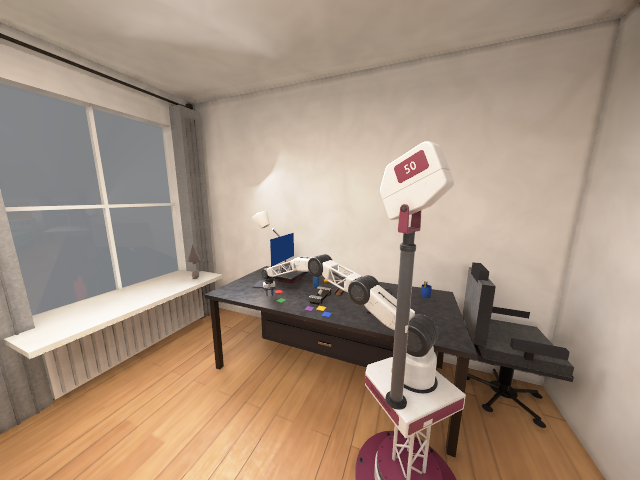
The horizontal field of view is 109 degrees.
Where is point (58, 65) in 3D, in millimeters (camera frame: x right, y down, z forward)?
(-2018, -1347, 1774)

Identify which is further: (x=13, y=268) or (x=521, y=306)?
(x=521, y=306)

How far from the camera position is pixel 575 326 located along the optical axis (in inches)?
64.46

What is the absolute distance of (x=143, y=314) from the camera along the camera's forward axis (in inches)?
89.97

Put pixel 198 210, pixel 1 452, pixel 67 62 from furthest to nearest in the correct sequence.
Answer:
1. pixel 198 210
2. pixel 67 62
3. pixel 1 452

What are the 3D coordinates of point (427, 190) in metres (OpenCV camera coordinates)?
(0.359, -0.165, 0.768)

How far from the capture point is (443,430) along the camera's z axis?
1580 mm

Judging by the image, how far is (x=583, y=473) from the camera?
1337 millimetres

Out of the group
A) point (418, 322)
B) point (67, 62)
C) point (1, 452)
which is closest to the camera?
point (418, 322)

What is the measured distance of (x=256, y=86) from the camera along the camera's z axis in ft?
7.866

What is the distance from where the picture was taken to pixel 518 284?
190.9 centimetres

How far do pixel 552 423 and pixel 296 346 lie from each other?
2.029 metres

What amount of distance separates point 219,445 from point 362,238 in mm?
1924

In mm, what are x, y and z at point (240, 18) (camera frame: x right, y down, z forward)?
(-512, -1426, 1479)

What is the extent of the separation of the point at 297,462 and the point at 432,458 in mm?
778

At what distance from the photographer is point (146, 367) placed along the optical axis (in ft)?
7.041

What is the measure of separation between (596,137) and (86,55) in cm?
390.9

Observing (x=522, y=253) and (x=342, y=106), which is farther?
(x=342, y=106)

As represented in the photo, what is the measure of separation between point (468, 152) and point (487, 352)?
1537 mm

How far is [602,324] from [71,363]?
373.1 centimetres

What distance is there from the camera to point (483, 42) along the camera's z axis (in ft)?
5.573

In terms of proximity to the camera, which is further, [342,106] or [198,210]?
[198,210]

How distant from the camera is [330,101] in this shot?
7.317 ft
